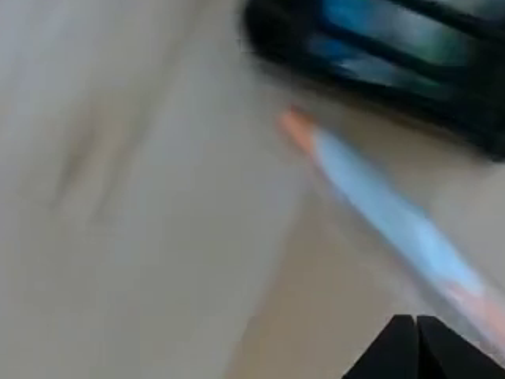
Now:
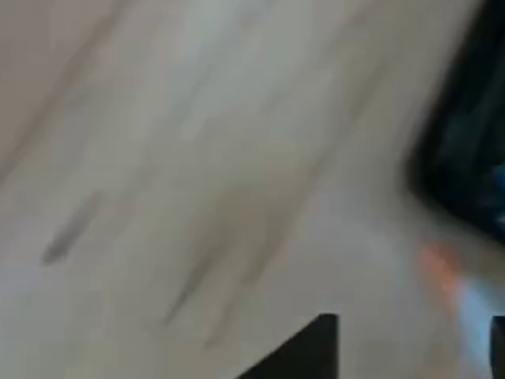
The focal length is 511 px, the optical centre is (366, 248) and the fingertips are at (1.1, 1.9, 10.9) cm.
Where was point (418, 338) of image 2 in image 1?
[287, 209]
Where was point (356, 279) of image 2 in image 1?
[225, 154]
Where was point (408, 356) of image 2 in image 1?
[278, 228]
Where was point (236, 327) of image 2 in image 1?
[117, 208]
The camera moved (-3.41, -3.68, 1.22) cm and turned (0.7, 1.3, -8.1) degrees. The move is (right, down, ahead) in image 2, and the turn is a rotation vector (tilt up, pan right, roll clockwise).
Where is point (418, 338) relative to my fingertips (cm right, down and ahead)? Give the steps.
Same point in image 1: (287, 209)
Lens distortion: small
With the camera's turn undone = (287, 209) rotated by (-0.7, -1.3, 8.1) degrees = (281, 204)
Shift in x = 281 − 418 = -137 px
Pixels from centre = 281 − 366 = -85 px
Depth = (focal length × move right − pixels from centre × move ahead) ÷ shift = (511 × (-3.41) − (-85) × 1.22) ÷ (-137) = (-1742.51 − (-103.7)) ÷ (-137) = -1638.81 ÷ (-137) = 12.0 cm
Right of the camera = (x − centre x) × depth ÷ focal length = (418 − 366) × 12.0 ÷ 511 = 1.2 cm
Down from the camera = (y − centre y) × depth ÷ focal length = (338 − 248) × 12.0 ÷ 511 = 2.1 cm
Offset = (right, down, depth) − fingertips = (1.2, 2.1, 12.0) − (1.1, 1.9, 10.9) = (0.1, 0.2, 1.1) cm
Is that point where the fingertips would close? maybe
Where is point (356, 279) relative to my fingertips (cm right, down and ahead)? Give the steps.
Same point in image 1: (225, 154)
Lens distortion: small
With the camera's turn undone = (225, 154) rotated by (-0.7, -1.3, 8.1) degrees = (227, 140)
Shift in y = 140 − 279 = -139 px
Pixels from centre = 140 − 248 = -108 px
Depth = (focal length × move down − pixels from centre × move ahead) ÷ shift = (511 × (-3.68) − (-108) × 1.22) ÷ (-139) = (-1880.48 − (-131.76)) ÷ (-139) = -1748.72 ÷ (-139) = 12.6 cm
Right of the camera = (x − centre x) × depth ÷ focal length = (356 − 366) × 12.6 ÷ 511 = -0.2 cm
Down from the camera = (y − centre y) × depth ÷ focal length = (279 − 248) × 12.6 ÷ 511 = 0.8 cm
Offset = (right, down, depth) − fingertips = (-0.2, 0.8, 12.6) − (1.1, 1.9, 10.9) = (-1.3, -1.1, 1.7) cm
Is that point where the fingertips would close? no
